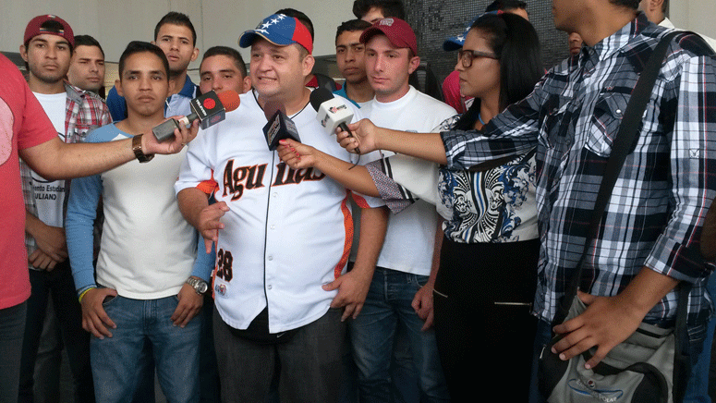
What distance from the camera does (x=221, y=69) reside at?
10.6ft

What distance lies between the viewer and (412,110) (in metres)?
2.54

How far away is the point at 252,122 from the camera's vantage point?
7.28 ft

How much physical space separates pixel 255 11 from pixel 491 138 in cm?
696

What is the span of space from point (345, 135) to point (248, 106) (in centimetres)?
45

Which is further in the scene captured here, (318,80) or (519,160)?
(318,80)

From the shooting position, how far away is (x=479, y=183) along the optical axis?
2.13m

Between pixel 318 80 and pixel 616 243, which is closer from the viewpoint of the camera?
pixel 616 243

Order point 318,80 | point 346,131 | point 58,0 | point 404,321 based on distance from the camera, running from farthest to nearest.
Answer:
1. point 58,0
2. point 318,80
3. point 404,321
4. point 346,131

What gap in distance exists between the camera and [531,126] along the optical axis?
2.03 meters

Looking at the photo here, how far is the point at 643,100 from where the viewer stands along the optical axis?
1475mm

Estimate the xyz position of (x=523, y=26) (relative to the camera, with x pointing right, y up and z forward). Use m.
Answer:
(0.58, 0.62, 2.30)

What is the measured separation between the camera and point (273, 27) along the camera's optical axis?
7.11 feet

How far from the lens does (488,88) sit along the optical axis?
2.28 meters

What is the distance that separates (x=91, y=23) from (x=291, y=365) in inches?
272

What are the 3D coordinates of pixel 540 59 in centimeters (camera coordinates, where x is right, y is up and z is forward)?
(64, 50, 230)

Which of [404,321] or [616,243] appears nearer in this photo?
[616,243]

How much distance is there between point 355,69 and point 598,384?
1.85 meters

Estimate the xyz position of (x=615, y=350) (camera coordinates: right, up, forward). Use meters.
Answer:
(0.58, -0.34, 1.48)

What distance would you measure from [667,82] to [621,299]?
0.50 m

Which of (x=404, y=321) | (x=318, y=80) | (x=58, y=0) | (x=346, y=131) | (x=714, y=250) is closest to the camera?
(x=714, y=250)

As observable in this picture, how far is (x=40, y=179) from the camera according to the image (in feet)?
9.18

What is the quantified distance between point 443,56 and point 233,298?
5174 millimetres
